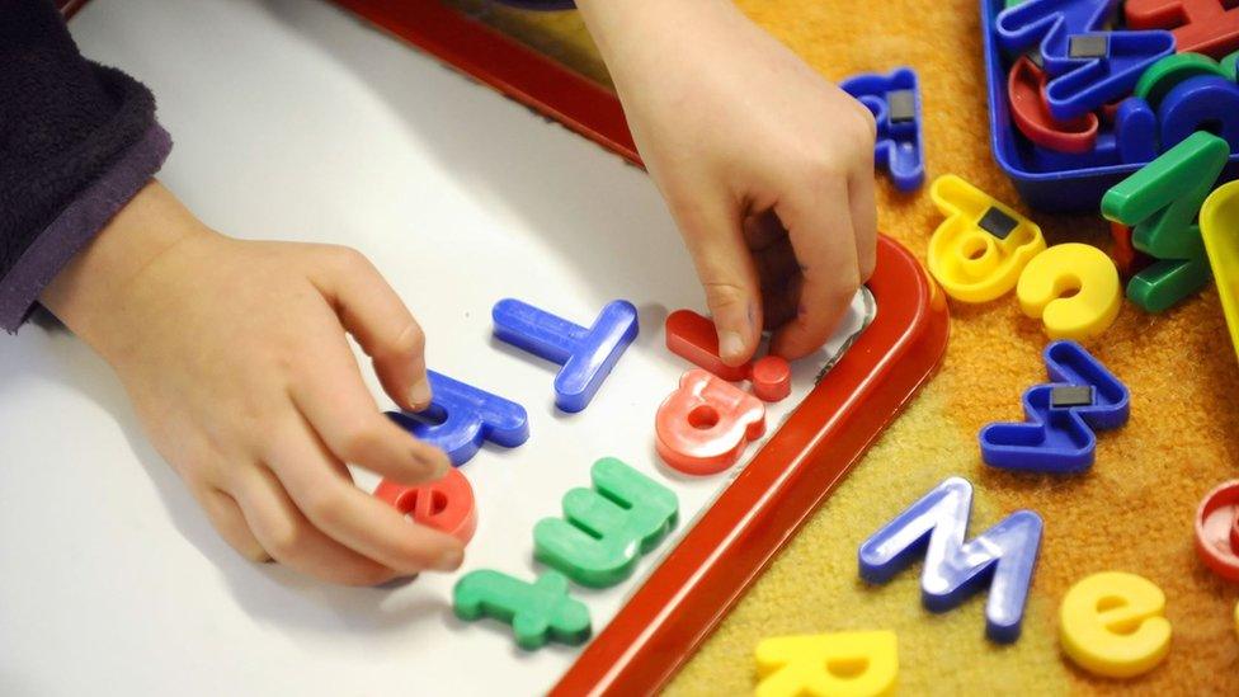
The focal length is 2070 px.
measured depth of the blue letter m located at [959, 556] ... 48.0 centimeters
measured depth of point [46, 443] ... 52.8 centimeters
measured depth of point [414, 587] ... 48.7 centimeters
measured depth of point [1205, 161] ... 50.7 centimeters
measured depth of point [1199, 352] ... 51.4 centimeters
